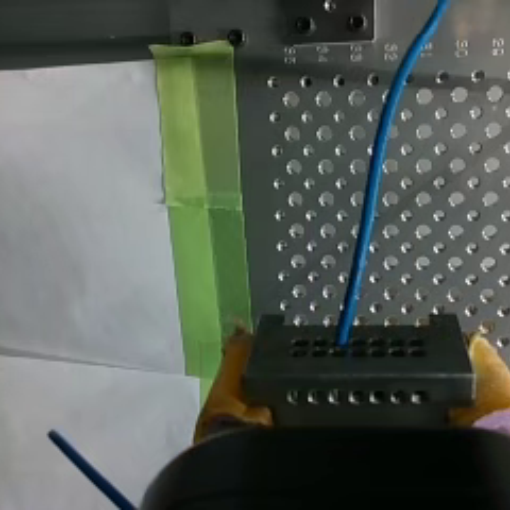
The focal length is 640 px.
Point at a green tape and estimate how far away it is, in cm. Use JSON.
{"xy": [196, 69], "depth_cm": 38.9}
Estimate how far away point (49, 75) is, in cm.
40.6
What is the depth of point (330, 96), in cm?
38.0
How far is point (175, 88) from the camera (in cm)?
39.4
